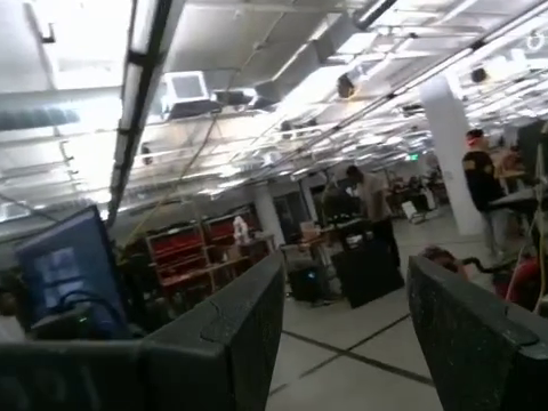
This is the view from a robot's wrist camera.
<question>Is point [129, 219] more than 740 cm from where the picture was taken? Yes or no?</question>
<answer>no</answer>
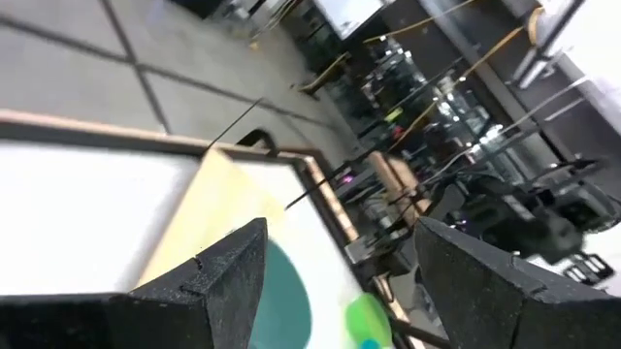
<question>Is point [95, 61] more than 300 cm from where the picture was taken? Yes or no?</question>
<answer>no</answer>
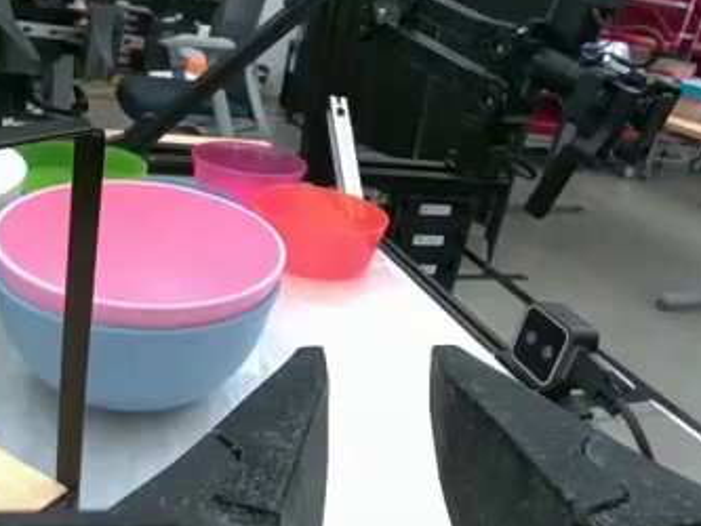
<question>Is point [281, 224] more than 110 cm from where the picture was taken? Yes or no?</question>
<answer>no</answer>
